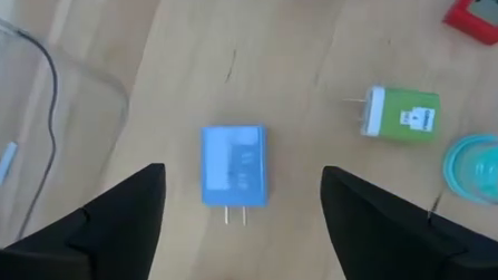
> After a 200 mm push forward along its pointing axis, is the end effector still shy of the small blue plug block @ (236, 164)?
no
